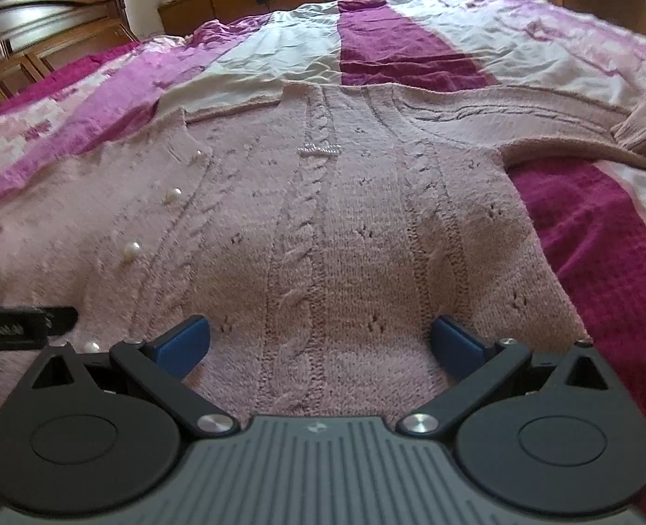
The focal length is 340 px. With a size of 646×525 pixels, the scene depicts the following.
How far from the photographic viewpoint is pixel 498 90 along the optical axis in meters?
0.298

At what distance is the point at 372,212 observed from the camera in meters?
0.188

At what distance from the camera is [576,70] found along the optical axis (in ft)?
1.063

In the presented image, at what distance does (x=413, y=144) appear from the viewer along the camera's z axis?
0.827 ft

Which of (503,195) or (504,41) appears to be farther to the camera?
(504,41)

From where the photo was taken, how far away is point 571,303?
0.118 metres

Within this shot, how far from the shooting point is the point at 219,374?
139 mm

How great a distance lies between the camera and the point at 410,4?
0.982 metres

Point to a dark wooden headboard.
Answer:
[9,49]

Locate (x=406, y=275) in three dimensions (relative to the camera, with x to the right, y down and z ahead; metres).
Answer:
(0.038, 0.006, 0.155)

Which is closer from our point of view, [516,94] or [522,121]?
[522,121]

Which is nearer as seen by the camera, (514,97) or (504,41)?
(514,97)

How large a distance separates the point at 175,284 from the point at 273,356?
0.239 ft

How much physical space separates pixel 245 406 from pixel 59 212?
0.311 m

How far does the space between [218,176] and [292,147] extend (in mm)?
67

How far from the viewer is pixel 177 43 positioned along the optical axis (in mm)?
1163

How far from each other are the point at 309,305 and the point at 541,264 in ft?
0.346

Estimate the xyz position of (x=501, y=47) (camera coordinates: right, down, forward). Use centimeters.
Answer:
(28.6, -33.4, 42.1)
